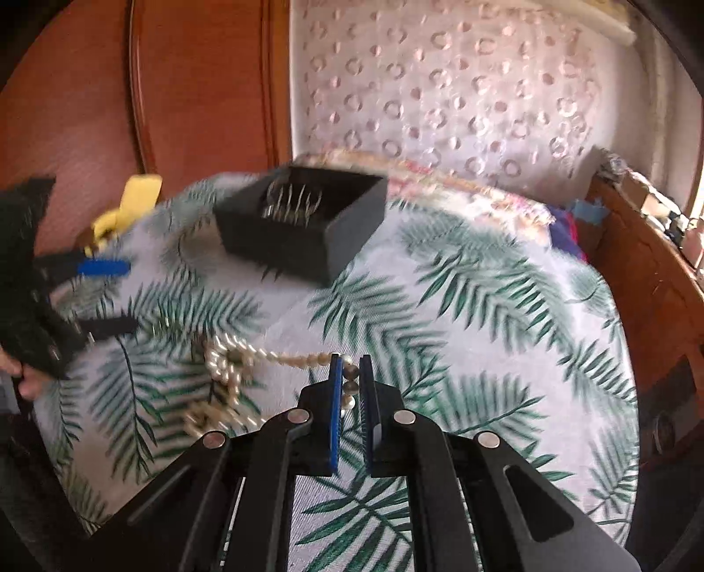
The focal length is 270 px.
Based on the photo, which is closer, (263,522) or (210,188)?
(263,522)

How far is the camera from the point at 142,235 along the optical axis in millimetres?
305

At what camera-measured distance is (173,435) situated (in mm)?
127

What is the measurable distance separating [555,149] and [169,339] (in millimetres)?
2217

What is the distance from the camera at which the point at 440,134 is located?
166.1 cm

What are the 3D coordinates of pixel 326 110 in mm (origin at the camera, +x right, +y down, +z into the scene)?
(-197, -1531, 1841)

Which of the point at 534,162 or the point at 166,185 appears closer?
the point at 166,185

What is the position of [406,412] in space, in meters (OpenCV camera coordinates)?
(0.018, 0.038, 0.083)

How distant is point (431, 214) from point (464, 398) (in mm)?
238

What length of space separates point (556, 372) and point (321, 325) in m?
0.18

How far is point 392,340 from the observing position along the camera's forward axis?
184mm

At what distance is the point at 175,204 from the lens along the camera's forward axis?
1.215 feet

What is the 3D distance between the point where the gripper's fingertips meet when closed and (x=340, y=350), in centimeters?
4.9

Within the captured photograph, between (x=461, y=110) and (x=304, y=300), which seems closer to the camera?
(x=304, y=300)

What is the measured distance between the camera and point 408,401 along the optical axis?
15.1cm

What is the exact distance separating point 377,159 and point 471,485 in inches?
59.67

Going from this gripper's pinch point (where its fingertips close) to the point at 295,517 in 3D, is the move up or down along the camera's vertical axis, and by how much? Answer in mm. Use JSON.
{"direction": "down", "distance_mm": 75}

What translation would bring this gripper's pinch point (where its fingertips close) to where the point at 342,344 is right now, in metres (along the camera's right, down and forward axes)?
(-0.006, -0.005, 0.053)

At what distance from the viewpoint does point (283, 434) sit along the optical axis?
0.07 m

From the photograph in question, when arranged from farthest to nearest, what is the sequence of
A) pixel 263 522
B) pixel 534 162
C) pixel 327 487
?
1. pixel 534 162
2. pixel 327 487
3. pixel 263 522

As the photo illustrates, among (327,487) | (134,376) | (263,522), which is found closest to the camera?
(263,522)

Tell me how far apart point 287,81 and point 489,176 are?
1804mm

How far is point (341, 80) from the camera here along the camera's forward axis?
5.312 feet

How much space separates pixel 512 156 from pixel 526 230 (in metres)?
1.06

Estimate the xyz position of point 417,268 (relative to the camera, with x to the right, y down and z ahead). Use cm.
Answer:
(6.0, -2.6, 24.0)

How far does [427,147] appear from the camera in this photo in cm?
176.5

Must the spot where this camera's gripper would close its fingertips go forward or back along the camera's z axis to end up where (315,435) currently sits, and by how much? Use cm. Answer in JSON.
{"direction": "back", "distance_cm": 5.4}
